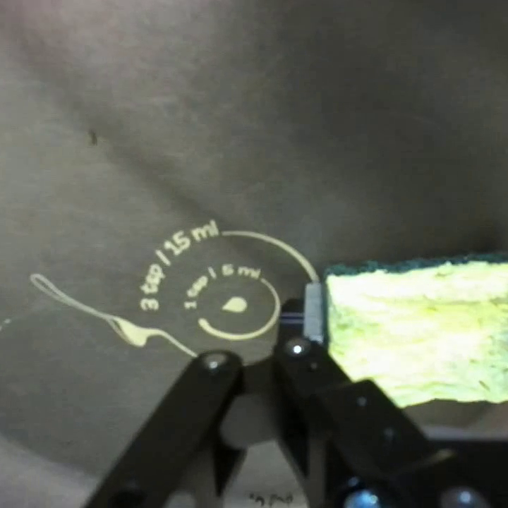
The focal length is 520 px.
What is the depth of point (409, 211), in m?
0.15
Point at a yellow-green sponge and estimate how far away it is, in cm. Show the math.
Position in the image: (427, 328)
Endpoints: (431, 262), (438, 400)
Apparent size = sqrt((438 - 431)^2 + (400 - 262)^2) = 138 px
Physical size: about 4.4 cm
Distance from the camera = focal length * physical size / apparent size = 520 * 4.4 / 138 = 16.6 cm
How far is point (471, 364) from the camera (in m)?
0.16
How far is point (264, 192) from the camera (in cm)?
14.9
